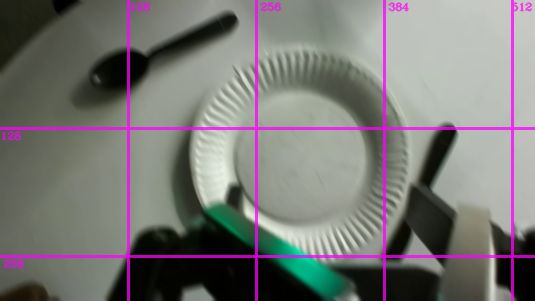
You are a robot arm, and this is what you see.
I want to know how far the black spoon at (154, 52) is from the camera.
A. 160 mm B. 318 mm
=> B. 318 mm
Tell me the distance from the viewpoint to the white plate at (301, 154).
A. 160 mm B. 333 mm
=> B. 333 mm
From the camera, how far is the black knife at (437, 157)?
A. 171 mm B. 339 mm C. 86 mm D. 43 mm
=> B. 339 mm
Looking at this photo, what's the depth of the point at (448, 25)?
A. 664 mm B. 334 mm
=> B. 334 mm
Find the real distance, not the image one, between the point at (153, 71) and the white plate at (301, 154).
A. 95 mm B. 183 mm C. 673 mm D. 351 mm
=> B. 183 mm
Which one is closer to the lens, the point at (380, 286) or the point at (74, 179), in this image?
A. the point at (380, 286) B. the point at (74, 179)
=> A. the point at (380, 286)
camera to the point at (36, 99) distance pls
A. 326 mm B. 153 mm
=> A. 326 mm
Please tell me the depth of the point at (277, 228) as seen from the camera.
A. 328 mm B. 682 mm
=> A. 328 mm
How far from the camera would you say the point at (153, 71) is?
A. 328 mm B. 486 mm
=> A. 328 mm
